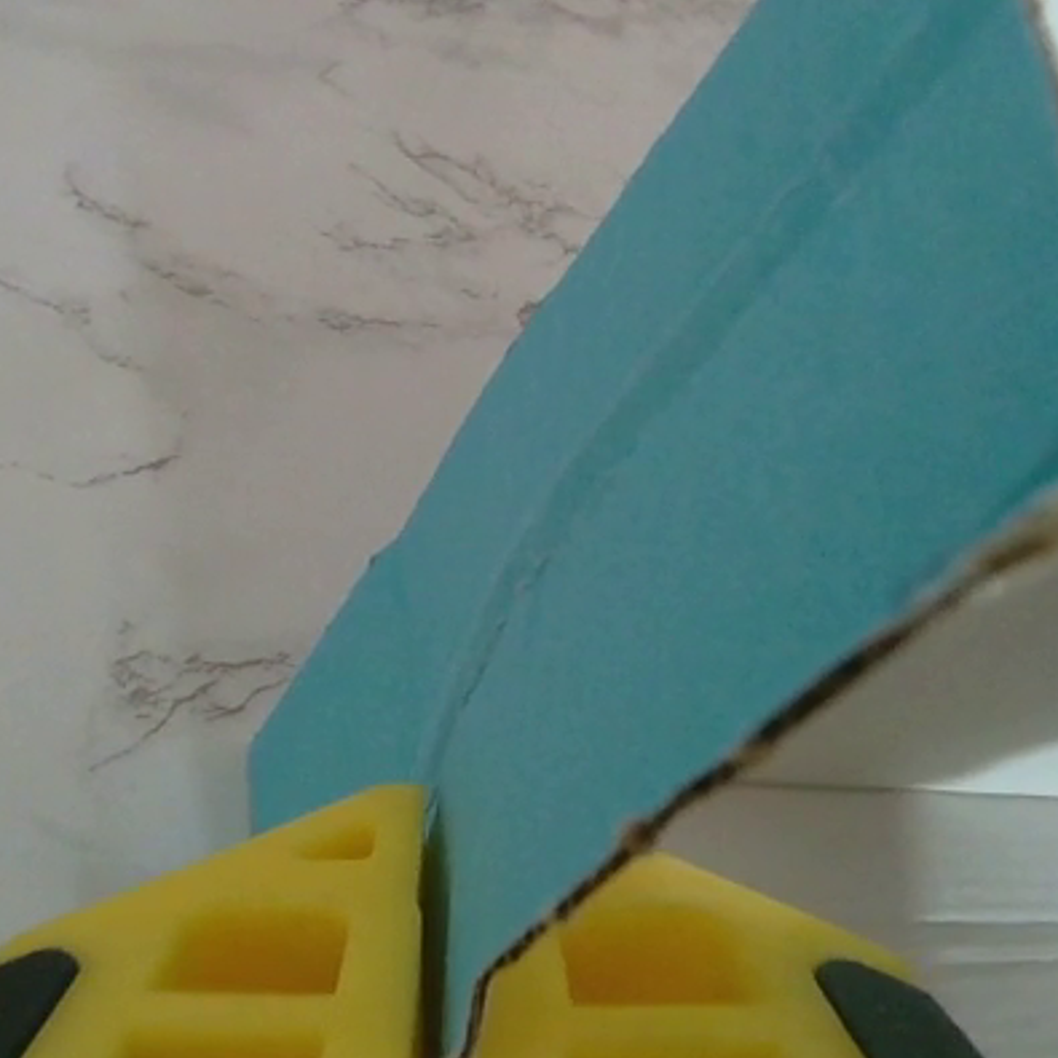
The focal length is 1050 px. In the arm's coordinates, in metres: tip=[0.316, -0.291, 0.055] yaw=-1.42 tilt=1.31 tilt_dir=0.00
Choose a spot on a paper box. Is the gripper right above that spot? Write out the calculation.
Paper box: pixel (794, 499)
Spot straight below the gripper: (254, 1002)
Offset right in the picture ≈ -0.011 m (measured parallel to the ground, though from here the point appears right of the landing spot)
Offset up in the picture ≈ -0.007 m (measured parallel to the ground, though from here the point appears above the landing spot)
Picture right, in the arm's axes = (cos(yaw), sin(yaw)) = (cos(-1.42), sin(-1.42)) = (0.150, -0.989)
Picture up, in the arm's axes = (-sin(yaw), cos(yaw)) = (0.989, 0.150)
Move = offset right · picture right + offset up · picture up = -0.011 · (0.150, -0.989) + (-0.007) · (0.989, 0.150) = (-0.009, 0.010) m
Goal = tip + move = (0.316, -0.291) + (-0.009, 0.010) = (0.307, -0.281) m
Distance to move = √((-0.009)² + 0.010²) = 0.013 m
Lined up (within 0.02 m)? 0.013 < 0.02, so yes
